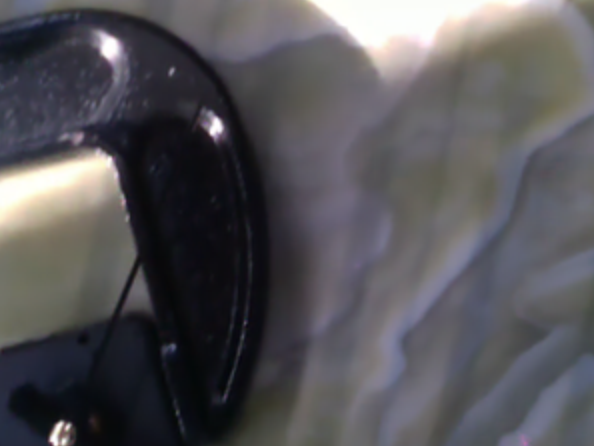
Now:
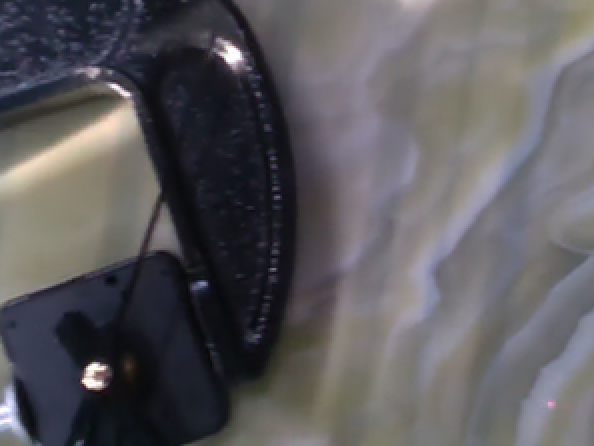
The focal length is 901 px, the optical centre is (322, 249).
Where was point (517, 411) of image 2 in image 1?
out of view
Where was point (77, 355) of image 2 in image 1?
[45, 411]
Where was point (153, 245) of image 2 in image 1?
[127, 306]
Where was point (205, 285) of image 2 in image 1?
[174, 347]
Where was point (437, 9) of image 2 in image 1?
[414, 89]
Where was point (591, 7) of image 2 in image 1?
[562, 93]
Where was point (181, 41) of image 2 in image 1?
[166, 110]
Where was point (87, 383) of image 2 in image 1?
[53, 441]
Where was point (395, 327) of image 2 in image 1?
[359, 393]
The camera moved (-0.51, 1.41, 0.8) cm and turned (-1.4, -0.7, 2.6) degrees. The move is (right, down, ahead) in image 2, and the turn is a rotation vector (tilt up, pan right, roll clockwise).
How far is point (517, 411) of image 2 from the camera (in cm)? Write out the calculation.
Match in image 1: out of view, so can't triangulate
Estimated depth ≈ 27.9 cm
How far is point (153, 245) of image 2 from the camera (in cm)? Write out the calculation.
Match in image 1: (127, 306)
Lens distortion: small
Without the rotation = (127, 306) rotated by (1.4, 0.7, -2.6) degrees = (141, 292)
Disparity in y = 292 − 245 = 47 px
Pixels from centre = 292 − 249 = 43 px
Depth = (focal length × move down − pixels from centre × move ahead) ÷ disparity = (901 × 1.41 − 43 × 0.8) ÷ 47 = (1270.41 − 34.4) ÷ 47 = 1236.01 ÷ 47 = 26.3 cm
